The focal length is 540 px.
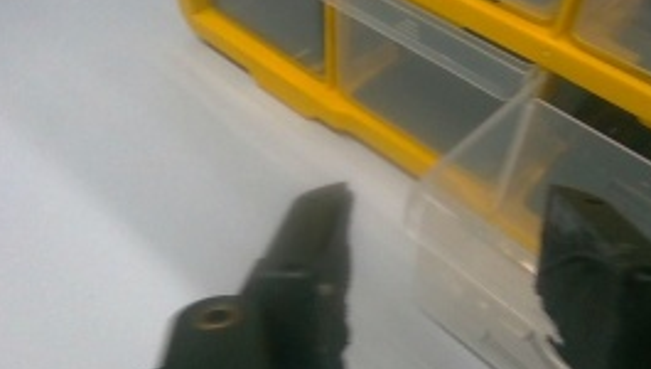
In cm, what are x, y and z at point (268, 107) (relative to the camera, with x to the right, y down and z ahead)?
(-3.5, -4.9, 35.2)

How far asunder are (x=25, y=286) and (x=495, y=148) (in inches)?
9.00

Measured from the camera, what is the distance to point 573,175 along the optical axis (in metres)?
0.22

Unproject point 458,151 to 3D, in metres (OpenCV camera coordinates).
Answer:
(0.046, -0.011, 0.179)

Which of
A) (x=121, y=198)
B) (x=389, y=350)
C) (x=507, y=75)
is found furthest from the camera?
(x=121, y=198)

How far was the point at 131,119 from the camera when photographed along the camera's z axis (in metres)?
0.35

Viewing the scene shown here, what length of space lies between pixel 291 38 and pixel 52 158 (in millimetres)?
154

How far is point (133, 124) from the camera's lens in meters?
0.34

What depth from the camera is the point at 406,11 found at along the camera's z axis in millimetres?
235

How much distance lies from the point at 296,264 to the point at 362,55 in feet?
0.73

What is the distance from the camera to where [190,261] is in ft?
0.91

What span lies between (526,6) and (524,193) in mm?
87

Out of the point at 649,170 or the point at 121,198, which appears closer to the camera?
the point at 649,170

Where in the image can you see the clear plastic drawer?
[482, 271]

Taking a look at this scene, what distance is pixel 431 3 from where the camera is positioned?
0.23m

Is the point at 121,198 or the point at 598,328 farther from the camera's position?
the point at 121,198

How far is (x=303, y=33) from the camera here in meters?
0.31

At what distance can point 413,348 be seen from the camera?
24.2 centimetres
